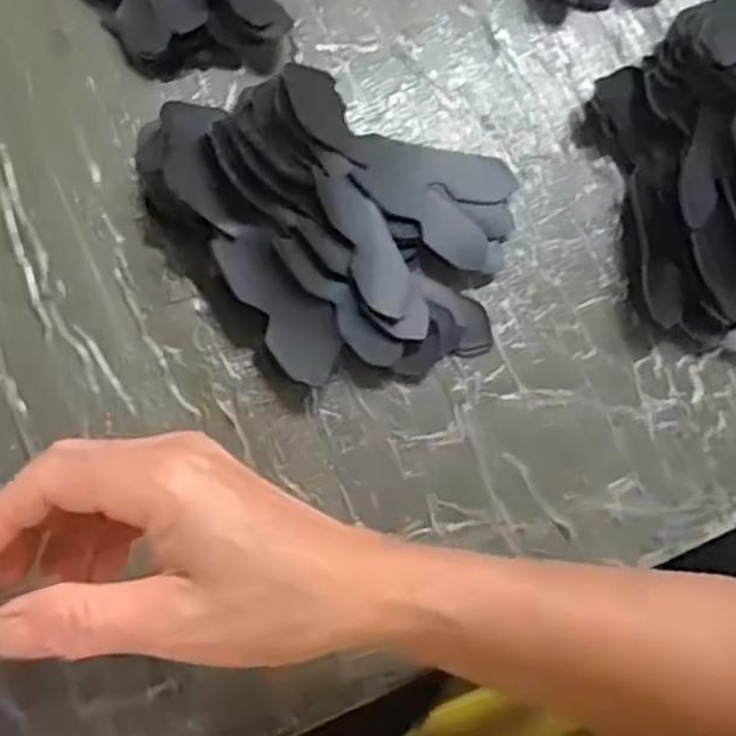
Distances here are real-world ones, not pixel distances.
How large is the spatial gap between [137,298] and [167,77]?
124 mm

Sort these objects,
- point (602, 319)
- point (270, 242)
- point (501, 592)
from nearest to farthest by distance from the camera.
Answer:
point (501, 592) < point (270, 242) < point (602, 319)

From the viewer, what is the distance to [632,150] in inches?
17.41

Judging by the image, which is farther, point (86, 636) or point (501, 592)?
point (501, 592)

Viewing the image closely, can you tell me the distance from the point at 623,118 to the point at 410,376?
18.1 centimetres

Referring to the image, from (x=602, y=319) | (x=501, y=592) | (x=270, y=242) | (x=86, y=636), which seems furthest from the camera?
(x=602, y=319)

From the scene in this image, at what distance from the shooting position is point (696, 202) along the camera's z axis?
428 mm

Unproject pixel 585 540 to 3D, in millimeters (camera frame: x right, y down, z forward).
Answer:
(102, 83, 403)

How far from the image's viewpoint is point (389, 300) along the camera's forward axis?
1.296ft

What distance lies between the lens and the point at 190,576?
0.24m

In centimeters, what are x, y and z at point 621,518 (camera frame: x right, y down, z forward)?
(12.0, 7.3, 40.9)

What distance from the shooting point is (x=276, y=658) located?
0.24m

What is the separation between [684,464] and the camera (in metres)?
0.42

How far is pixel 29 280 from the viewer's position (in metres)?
0.39

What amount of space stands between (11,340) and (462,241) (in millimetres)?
235

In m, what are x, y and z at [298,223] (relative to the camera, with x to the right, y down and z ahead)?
(-0.035, -0.070, 0.387)

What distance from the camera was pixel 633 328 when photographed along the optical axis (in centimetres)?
43.6

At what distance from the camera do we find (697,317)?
0.43 meters

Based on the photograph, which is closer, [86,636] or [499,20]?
[86,636]

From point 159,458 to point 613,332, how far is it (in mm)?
271

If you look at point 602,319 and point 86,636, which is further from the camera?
point 602,319

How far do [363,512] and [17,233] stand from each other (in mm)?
227

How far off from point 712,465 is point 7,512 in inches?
13.20
